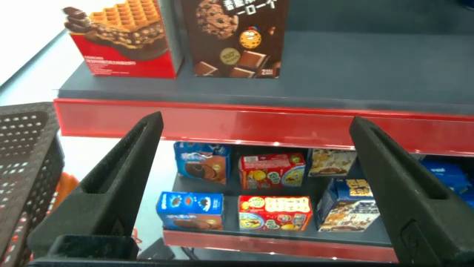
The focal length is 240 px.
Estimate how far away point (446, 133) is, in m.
0.22
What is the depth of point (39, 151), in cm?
27.9
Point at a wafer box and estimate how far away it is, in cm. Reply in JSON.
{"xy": [122, 30], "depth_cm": 22.4}
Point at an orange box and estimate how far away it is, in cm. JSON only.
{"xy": [267, 212], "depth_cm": 49.7}
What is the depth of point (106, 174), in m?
0.09
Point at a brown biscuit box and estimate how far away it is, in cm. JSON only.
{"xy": [235, 27], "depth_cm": 21.6}
